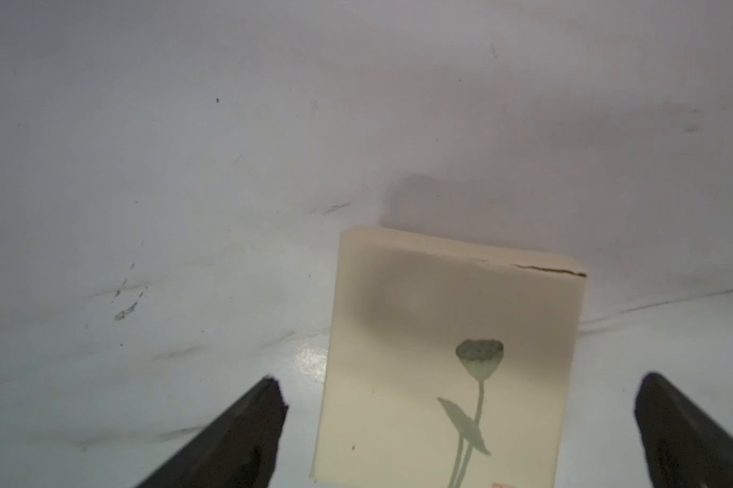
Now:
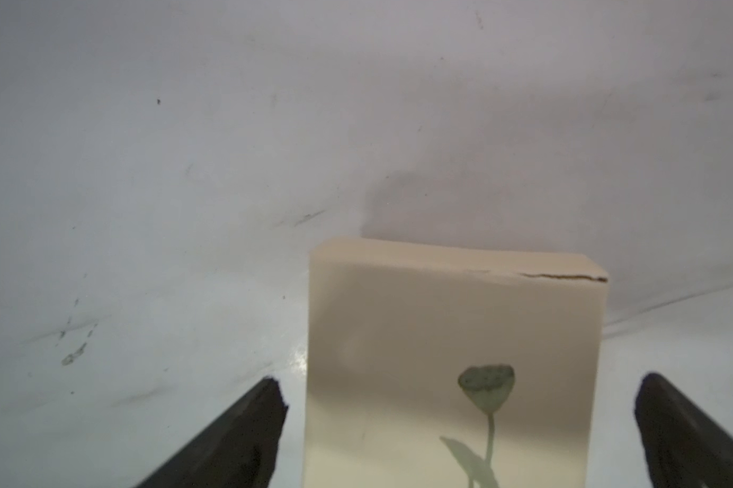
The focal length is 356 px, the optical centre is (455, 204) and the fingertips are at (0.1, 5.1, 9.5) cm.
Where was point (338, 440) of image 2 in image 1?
[351, 393]
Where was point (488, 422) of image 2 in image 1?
[479, 388]
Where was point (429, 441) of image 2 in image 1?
[428, 400]
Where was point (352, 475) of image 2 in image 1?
[364, 421]
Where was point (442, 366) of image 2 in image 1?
[443, 337]
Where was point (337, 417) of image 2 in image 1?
[352, 375]
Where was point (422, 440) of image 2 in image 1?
[422, 398]
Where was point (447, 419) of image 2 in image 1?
[444, 383]
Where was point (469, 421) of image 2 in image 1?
[463, 386]
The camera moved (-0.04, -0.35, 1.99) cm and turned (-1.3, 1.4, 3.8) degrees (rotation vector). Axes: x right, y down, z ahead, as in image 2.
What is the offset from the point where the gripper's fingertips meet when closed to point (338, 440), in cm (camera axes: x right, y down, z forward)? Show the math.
Same point in image 1: (351, 393)
Lens distortion: small
Corrected for the turn = (351, 393) rotated by (1.3, -1.4, -3.8) degrees = (355, 391)
Disparity in y = 391 - 440 = -49 px
Pixels from centre = 391 - 204 = 187 px
Depth = (focal length · move down - pixels from centre · move ahead) / disparity = (356 · (-0.35) - 187 · 1.99) / (-49) = (-124.6 - 372.13) / (-49) = -496.73 / (-49) = 10.1 cm
Right of the camera ≈ -3.3 cm
Down from the camera ≈ 6.3 cm
Offset = (right, down, depth) - fingertips = (-3.3, 6.3, 10.1) - (0.1, 5.1, 9.5) = (-3.4, 1.2, 0.6) cm
Between the fingers? maybe
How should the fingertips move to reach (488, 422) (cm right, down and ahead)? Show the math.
Same point in image 1: (479, 388)
Lens distortion: small
Corrected for the turn = (479, 388) rotated by (1.3, -1.4, -3.8) degrees = (482, 376)
Disparity in y = 376 - 422 = -46 px
Pixels from centre = 376 - 204 = 172 px
Depth = (focal length · move down - pixels from centre · move ahead) / disparity = (356 · (-0.35) - 172 · 1.99) / (-46) = (-124.6 - 342.28) / (-46) = -466.88 / (-46) = 10.1 cm
Right of the camera ≈ 1.0 cm
Down from the camera ≈ 5.8 cm
Offset = (right, down, depth) - fingertips = (1.0, 5.8, 10.1) - (0.1, 5.1, 9.5) = (0.9, 0.7, 0.6) cm
Between the fingers? maybe
